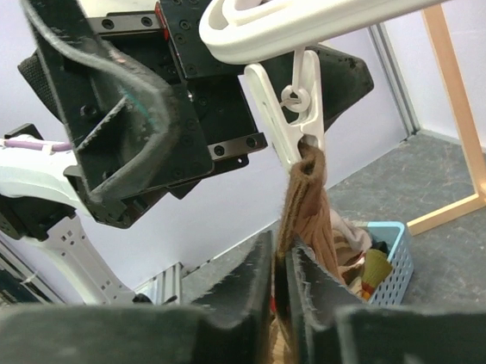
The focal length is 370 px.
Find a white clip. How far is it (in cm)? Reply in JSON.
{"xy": [304, 104], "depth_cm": 17.6}
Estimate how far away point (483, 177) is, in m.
0.595
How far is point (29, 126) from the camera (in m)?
0.459
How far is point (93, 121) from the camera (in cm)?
15.8
